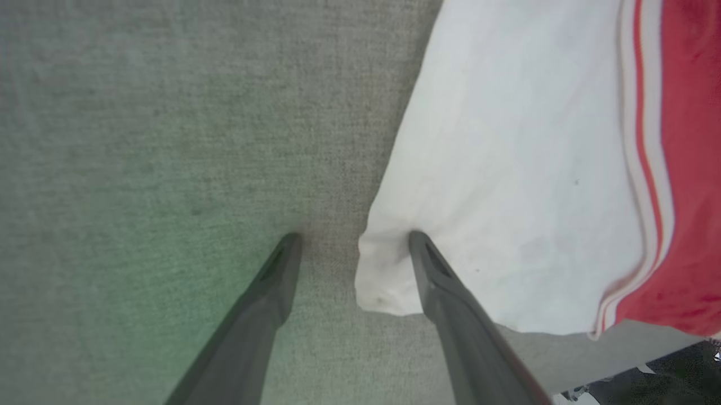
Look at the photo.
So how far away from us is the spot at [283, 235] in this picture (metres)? 0.089 m.
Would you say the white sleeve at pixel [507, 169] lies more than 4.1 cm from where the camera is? Yes.
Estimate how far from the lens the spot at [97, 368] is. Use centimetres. 9.2 cm.
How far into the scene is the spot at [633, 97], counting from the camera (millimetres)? 99 mm.
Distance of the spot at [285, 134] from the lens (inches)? 3.1 in.
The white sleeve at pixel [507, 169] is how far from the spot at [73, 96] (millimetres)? 128 mm.
